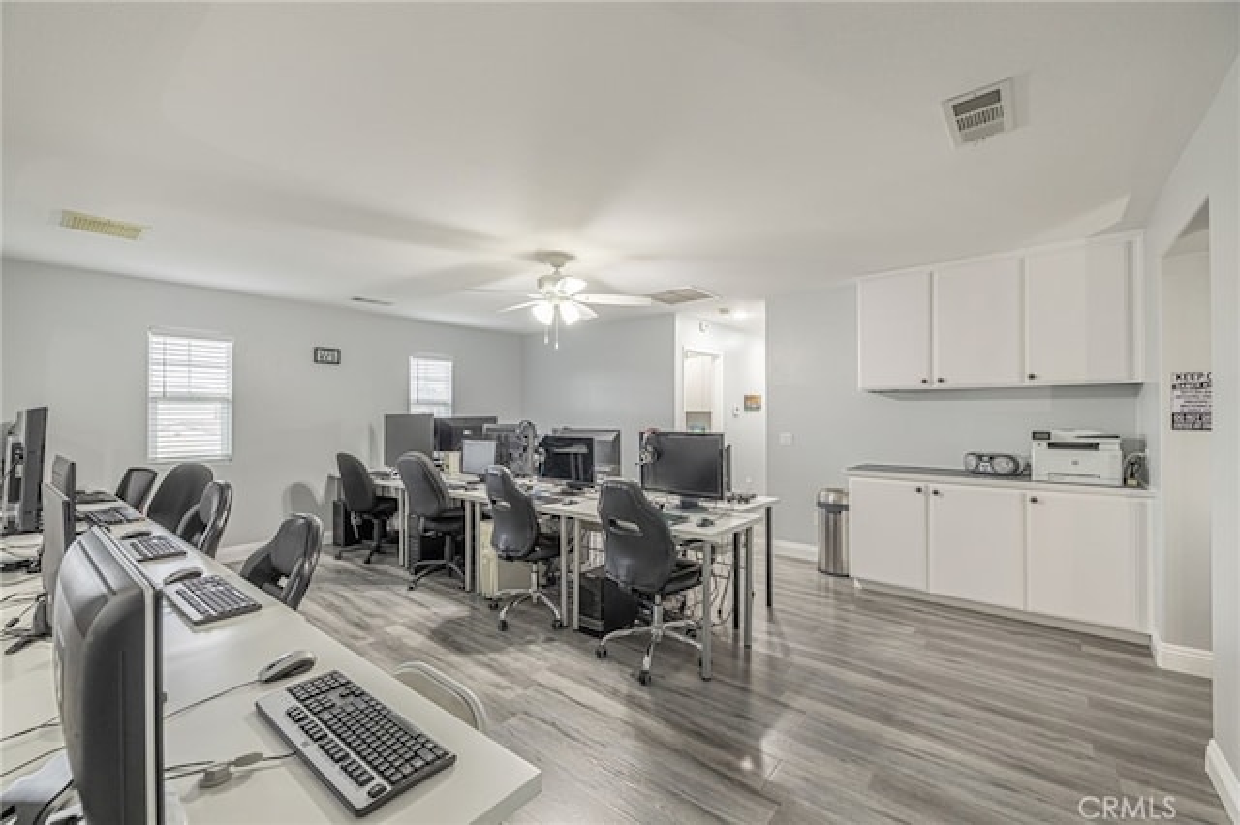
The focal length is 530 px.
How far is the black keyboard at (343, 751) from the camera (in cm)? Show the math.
Edge pixels: (255, 704), (456, 758)
Actual size ≈ 39.4 cm
Apparent size = √((456 - 255)² + (758 - 704)²) = 208 px
Depth = focal length · actual size / apparent size = 530 · 39.4 / 208 = 100.4 cm
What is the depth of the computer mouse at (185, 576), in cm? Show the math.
Edge pixels: (162, 581), (202, 570)
Actual size ≈ 15.3 cm
Apparent size = √((202 - 162)² + (581 - 570)²) = 41 px
Depth = focal length · actual size / apparent size = 530 · 15.3 / 41 = 197.8 cm
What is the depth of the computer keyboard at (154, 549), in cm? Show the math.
Edge pixels: (127, 552), (181, 545)
Actual size ≈ 23.2 cm
Apparent size = √((181 - 127)² + (552 - 545)²) = 54 px
Depth = focal length · actual size / apparent size = 530 · 23.2 / 54 = 227.7 cm
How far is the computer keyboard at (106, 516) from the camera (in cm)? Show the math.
Edge pixels: (79, 520), (137, 514)
Actual size ≈ 31.9 cm
Apparent size = √((137 - 79)² + (520 - 514)²) = 58 px
Depth = focal length · actual size / apparent size = 530 · 31.9 / 58 = 291.5 cm
